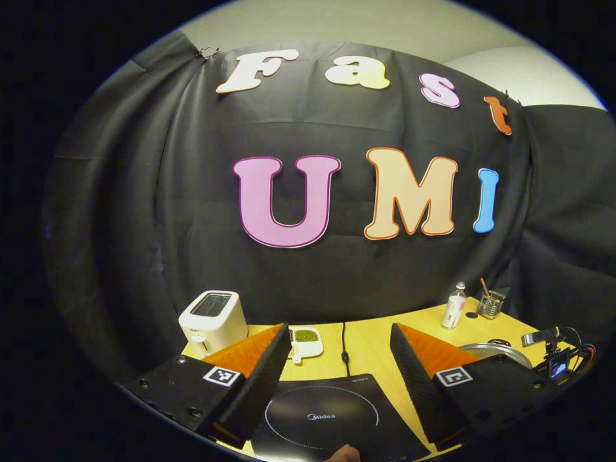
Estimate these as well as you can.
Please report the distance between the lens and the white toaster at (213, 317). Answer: The depth is 39.5 cm.
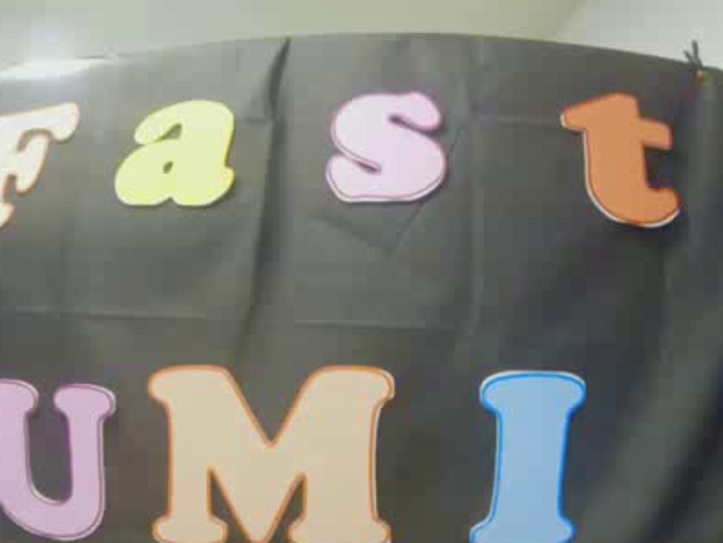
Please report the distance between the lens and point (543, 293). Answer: The depth is 85.0 cm.
